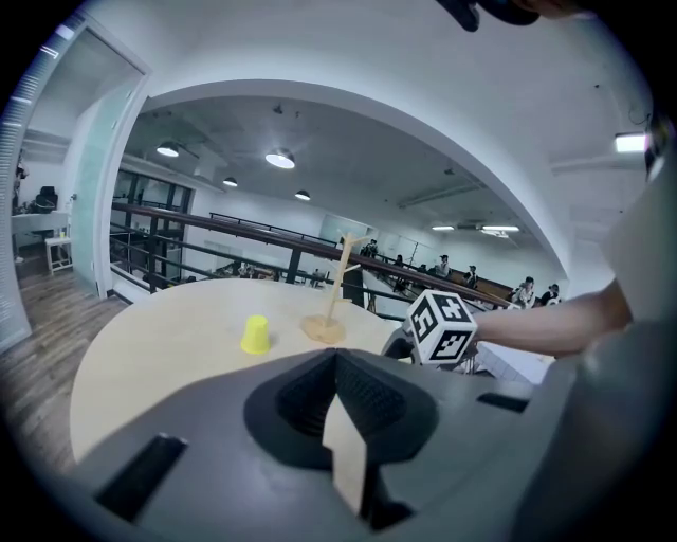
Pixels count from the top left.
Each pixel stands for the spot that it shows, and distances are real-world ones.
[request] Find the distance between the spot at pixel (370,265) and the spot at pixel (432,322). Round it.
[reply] 95 centimeters.
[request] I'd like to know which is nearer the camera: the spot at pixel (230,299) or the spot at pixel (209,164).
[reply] The spot at pixel (230,299).
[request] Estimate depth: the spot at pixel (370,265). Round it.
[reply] 112 centimeters.
